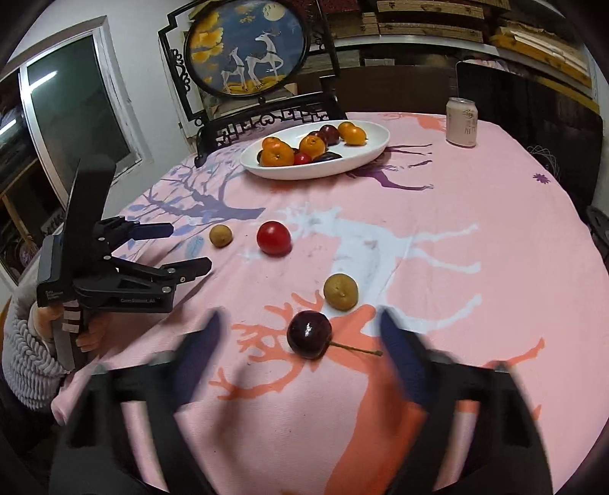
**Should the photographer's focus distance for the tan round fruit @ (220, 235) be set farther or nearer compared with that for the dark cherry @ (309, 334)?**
Farther

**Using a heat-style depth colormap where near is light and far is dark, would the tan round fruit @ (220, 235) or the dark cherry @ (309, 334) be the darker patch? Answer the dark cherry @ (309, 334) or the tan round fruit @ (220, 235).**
The tan round fruit

